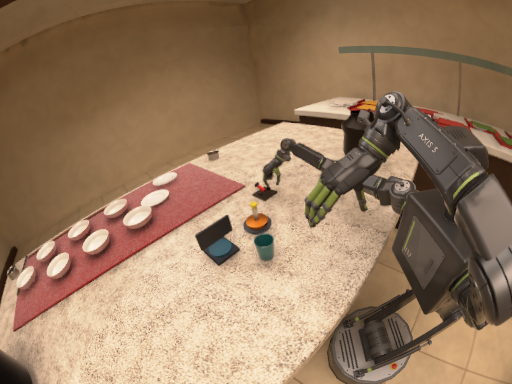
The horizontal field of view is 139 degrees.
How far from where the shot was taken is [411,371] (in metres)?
0.737

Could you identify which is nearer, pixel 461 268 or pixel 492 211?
pixel 492 211

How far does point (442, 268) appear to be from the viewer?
1.110 feet

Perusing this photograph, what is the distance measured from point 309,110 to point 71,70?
4652mm

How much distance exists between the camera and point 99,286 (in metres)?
0.679

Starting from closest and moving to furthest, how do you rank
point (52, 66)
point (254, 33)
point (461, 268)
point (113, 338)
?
1. point (461, 268)
2. point (113, 338)
3. point (52, 66)
4. point (254, 33)

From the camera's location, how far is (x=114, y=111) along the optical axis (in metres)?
3.549

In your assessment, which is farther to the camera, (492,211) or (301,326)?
(301,326)

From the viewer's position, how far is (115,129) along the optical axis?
12.112 feet

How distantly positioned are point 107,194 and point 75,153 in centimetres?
116.4

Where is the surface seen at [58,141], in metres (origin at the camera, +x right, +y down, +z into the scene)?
(-3.972, -1.016, 2.840)

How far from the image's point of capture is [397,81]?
3.182 meters

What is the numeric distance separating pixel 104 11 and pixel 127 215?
15.977 ft

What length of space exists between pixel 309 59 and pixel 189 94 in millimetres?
3081

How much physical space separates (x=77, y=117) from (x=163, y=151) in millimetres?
2232

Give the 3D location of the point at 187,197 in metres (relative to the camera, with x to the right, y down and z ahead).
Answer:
(-0.402, 0.032, 1.196)

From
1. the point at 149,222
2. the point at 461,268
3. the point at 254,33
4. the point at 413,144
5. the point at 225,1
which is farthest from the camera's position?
the point at 254,33

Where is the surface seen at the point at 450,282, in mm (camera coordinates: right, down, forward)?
(437, 203, 299)

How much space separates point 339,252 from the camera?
0.705 metres

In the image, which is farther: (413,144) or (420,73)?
(420,73)

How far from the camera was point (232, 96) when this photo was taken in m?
5.516

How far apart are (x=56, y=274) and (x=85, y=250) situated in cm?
21.9

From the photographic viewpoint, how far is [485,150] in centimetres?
22.1
